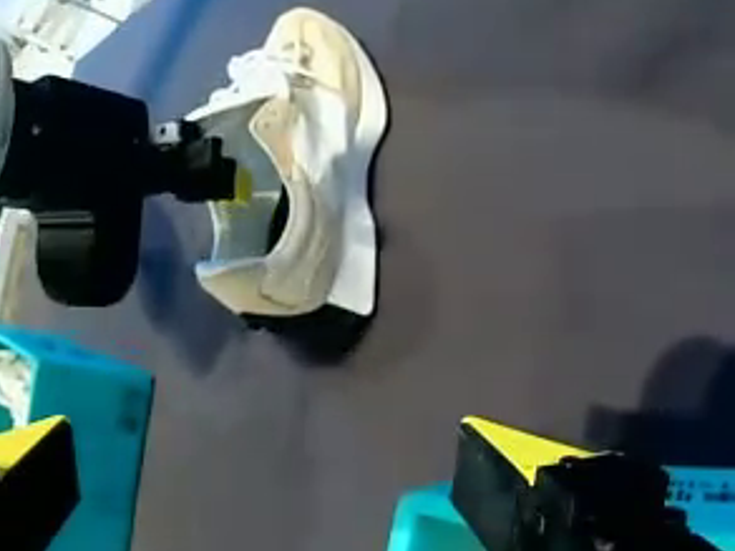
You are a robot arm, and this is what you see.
**Question:** Tell me the distance between the camera and the spot at pixel (293,348).
[A] 800 millimeters
[B] 431 millimeters
**Answer:** B

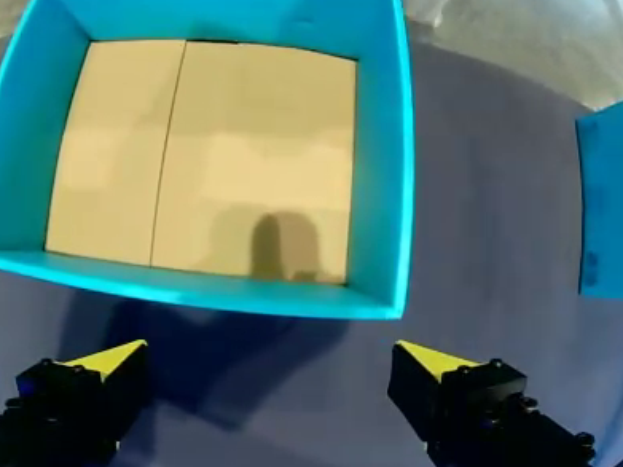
**Question:** Tell me the distance between the camera and the spot at pixel (429,72).
[A] 396 millimeters
[B] 713 millimeters
[C] 220 millimeters
**Answer:** A

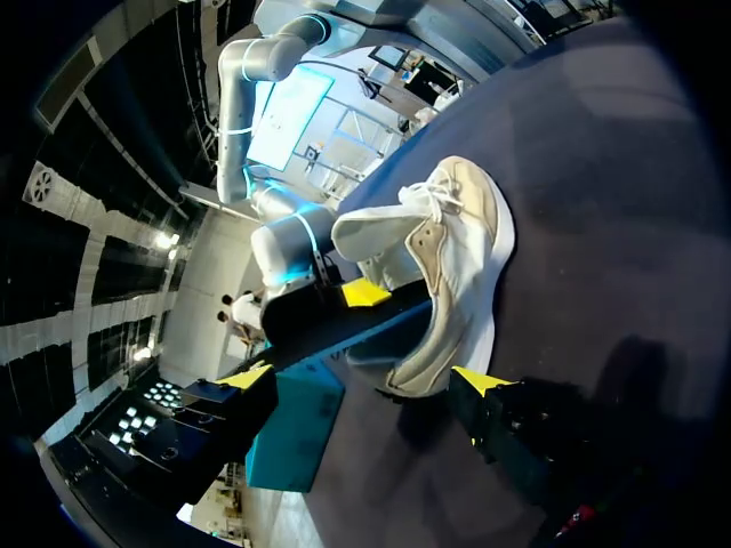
**Question:** Tell me the distance between the camera and the spot at pixel (554,246).
[A] 164 millimeters
[B] 105 millimeters
**Answer:** A

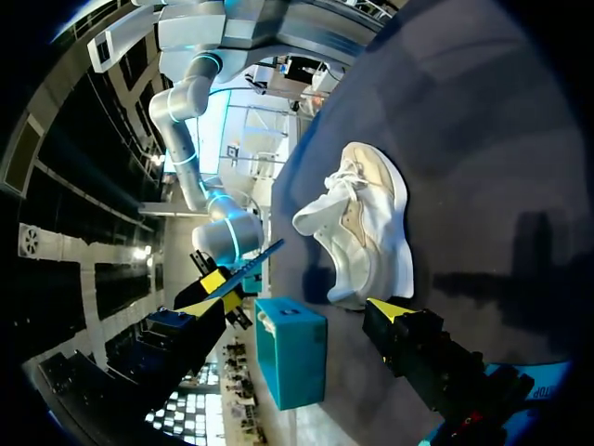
**Question:** Tell me the distance between the camera and the spot at pixel (402,318).
[A] 63 millimeters
[B] 39 millimeters
**Answer:** A

